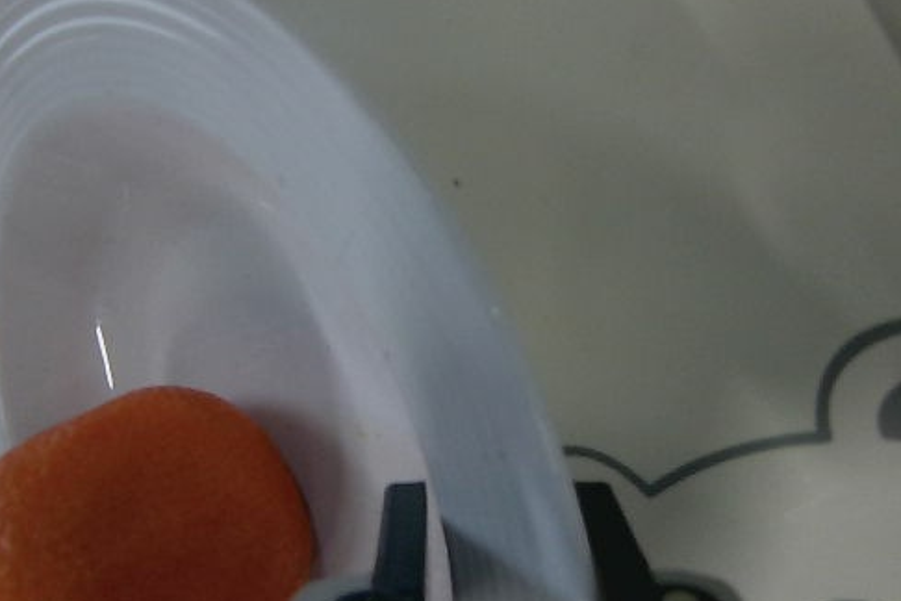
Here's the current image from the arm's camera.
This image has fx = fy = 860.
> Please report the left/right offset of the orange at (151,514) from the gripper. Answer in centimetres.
6.5cm left
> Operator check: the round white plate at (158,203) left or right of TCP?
Left
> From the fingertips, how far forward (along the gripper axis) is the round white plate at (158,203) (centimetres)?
About 3.4cm
